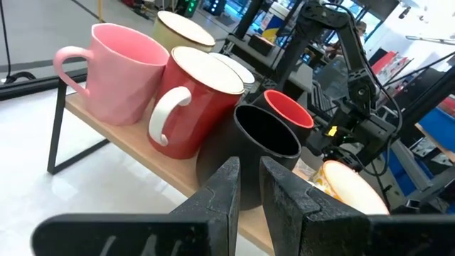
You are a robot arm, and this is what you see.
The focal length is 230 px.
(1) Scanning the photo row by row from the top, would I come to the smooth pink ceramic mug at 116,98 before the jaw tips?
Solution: yes
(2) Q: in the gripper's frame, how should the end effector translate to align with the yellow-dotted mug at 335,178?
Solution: right: 11.3 centimetres and down: 8.8 centimetres
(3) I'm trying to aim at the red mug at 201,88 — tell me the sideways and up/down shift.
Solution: left: 3.9 centimetres and up: 1.5 centimetres
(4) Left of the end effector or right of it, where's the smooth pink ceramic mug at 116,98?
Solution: left
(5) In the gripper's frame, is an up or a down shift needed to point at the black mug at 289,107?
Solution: down
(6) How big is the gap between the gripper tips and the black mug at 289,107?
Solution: 28.4 centimetres
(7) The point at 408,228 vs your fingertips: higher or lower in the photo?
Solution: lower
